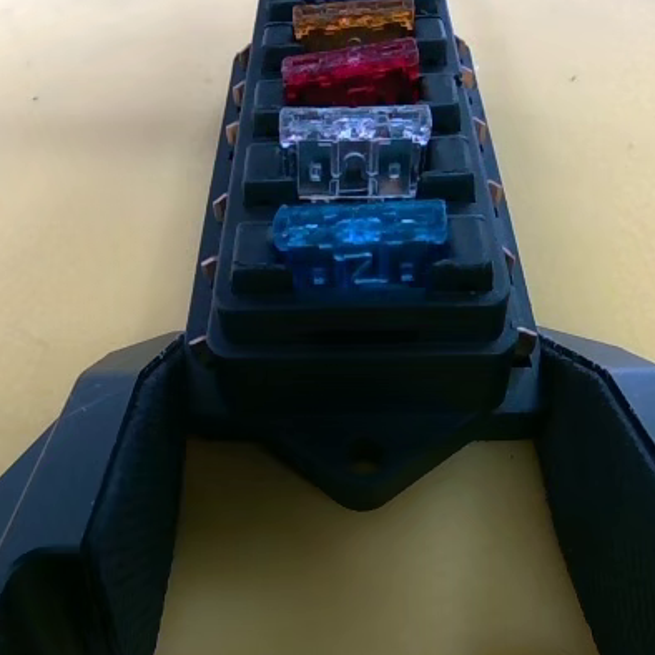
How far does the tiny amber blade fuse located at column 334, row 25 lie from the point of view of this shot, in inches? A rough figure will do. 5in.
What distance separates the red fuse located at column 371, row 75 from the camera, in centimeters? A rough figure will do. 11cm.
